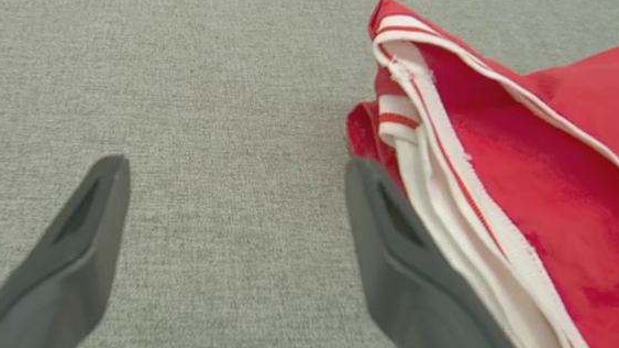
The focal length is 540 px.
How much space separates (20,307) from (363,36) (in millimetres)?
248

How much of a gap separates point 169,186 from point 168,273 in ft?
0.118

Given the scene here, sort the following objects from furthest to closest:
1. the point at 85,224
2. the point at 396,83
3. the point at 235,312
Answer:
the point at 396,83, the point at 235,312, the point at 85,224

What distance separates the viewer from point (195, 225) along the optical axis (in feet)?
0.605

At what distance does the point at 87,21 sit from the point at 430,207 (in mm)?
187

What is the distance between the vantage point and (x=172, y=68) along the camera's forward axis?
0.786ft

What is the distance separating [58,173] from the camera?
0.186m

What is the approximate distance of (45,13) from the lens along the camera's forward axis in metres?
0.253

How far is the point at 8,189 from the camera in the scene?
176mm

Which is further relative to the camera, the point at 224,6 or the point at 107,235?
the point at 224,6

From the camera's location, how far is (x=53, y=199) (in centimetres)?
17.8

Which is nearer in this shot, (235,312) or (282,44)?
(235,312)

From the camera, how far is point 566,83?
22.4 cm

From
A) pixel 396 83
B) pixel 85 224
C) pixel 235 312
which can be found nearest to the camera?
pixel 85 224

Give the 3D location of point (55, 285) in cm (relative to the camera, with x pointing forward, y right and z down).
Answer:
(7.1, -3.5, 1.6)

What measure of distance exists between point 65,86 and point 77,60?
20 mm

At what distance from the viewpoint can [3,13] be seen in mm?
247

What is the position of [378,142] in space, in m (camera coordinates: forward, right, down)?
(0.210, 0.027, -0.013)

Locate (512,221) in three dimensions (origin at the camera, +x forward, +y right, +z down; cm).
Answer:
(18.4, 6.5, 1.5)

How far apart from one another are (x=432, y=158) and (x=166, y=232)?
93 mm

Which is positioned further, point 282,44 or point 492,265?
point 282,44

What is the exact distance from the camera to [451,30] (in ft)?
1.013
